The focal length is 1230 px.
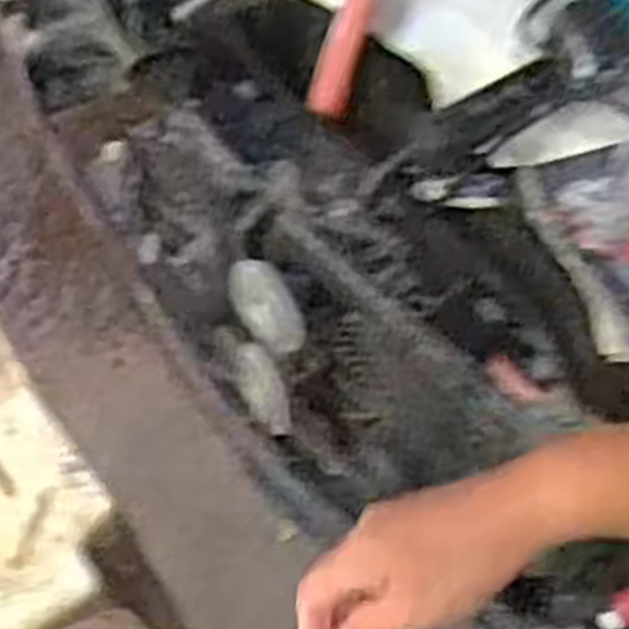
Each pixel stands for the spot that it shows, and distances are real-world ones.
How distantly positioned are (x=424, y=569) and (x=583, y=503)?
86mm

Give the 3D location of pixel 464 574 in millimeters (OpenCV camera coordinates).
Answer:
(73, 127, 590)

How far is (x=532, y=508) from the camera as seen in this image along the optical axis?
0.580m

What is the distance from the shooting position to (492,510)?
0.587 m

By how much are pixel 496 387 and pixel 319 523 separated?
33.5cm

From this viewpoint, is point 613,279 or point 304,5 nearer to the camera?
point 613,279

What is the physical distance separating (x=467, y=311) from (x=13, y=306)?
114.5 cm

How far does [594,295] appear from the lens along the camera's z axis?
39.91 inches

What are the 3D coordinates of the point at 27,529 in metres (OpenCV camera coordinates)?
(-0.295, 0.223, 1.272)

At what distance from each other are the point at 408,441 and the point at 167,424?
0.729 meters

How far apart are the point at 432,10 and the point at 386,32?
4.7 cm

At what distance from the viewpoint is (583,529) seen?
0.578 metres

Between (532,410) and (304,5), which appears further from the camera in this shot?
(304,5)

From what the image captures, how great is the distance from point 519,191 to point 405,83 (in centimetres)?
16.4

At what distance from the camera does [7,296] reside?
2.007 metres

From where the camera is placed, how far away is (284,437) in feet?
4.147

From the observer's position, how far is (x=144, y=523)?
1714 mm

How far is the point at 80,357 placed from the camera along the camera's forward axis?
1.904 metres

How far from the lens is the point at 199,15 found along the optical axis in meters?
1.236

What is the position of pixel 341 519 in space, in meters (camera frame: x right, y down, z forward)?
(0.028, 0.212, 1.253)
